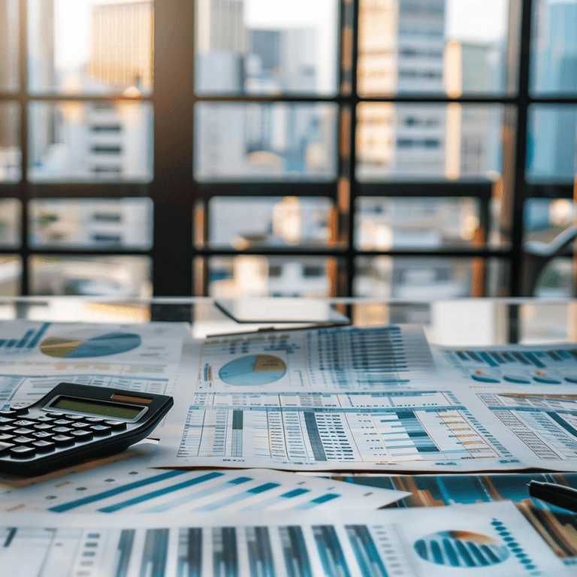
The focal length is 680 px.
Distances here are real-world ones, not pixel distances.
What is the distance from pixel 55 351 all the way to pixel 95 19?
1.78 m

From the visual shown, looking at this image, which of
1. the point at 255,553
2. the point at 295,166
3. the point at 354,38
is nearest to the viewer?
the point at 255,553

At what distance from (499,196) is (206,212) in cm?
90

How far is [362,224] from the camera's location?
204 centimetres

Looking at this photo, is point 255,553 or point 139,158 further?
point 139,158

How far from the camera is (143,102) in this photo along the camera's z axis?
1.87 metres

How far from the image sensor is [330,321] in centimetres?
91

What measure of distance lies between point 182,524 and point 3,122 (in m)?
1.95

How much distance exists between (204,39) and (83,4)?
0.53 meters

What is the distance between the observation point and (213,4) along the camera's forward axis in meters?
1.99

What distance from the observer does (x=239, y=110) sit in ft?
6.77

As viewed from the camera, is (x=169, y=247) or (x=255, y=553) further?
(x=169, y=247)

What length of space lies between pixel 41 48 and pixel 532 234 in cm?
157

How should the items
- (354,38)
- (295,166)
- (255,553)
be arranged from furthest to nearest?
(295,166) > (354,38) > (255,553)

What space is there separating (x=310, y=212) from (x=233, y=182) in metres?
0.26

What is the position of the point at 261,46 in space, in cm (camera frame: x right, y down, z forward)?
(-9, -80, 224)

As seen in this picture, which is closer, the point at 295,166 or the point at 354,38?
the point at 354,38

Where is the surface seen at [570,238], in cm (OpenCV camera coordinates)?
(88, -16, 212)

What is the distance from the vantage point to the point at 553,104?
76.6 inches

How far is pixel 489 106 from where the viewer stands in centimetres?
197

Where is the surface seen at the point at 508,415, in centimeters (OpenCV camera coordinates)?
(19, 11, 57)

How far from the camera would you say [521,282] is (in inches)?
80.7

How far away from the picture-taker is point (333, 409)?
0.59m
